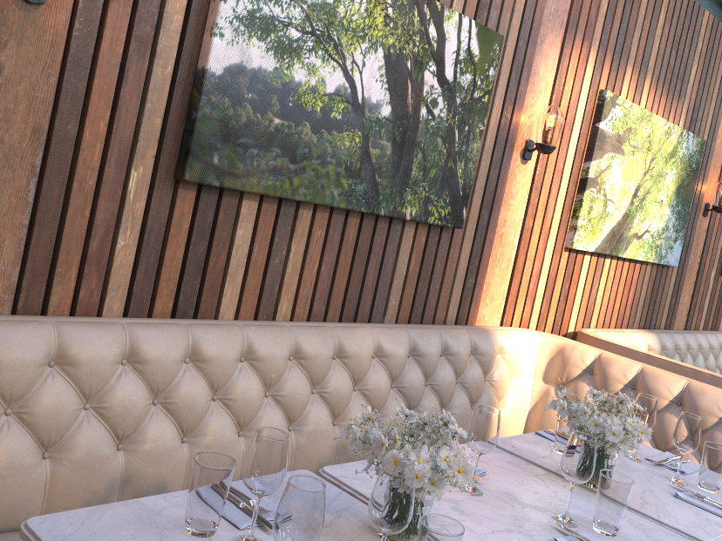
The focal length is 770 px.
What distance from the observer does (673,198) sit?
5584 millimetres

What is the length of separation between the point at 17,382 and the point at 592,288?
381cm

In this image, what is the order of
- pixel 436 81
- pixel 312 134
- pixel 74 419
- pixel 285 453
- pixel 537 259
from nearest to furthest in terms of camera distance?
pixel 285 453 < pixel 74 419 < pixel 312 134 < pixel 436 81 < pixel 537 259

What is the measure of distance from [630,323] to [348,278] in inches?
117

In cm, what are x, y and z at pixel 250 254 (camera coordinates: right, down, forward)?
(-44, -6, 306)

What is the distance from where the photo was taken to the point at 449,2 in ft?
11.5

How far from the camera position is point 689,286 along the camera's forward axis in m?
6.32

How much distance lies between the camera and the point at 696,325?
6.57 metres

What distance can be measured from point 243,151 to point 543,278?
242 cm

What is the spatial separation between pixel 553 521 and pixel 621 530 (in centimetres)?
21

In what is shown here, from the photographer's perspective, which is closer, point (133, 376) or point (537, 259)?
point (133, 376)

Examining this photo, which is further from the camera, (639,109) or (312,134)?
(639,109)

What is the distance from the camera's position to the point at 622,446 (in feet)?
7.97

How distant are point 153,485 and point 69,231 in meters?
0.87

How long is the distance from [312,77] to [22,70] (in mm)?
1082

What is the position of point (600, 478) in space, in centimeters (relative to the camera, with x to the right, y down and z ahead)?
(66, 57, 216)

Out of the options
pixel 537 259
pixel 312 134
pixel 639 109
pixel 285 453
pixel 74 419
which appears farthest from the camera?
pixel 639 109

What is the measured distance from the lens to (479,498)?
2222 mm

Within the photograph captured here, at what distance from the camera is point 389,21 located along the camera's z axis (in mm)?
3193

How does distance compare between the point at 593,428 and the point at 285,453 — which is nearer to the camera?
the point at 285,453

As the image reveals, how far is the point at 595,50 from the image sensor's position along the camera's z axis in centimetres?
451

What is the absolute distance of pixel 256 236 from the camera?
10.0ft

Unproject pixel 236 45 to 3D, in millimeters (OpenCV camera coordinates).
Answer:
(-443, -801, 2706)
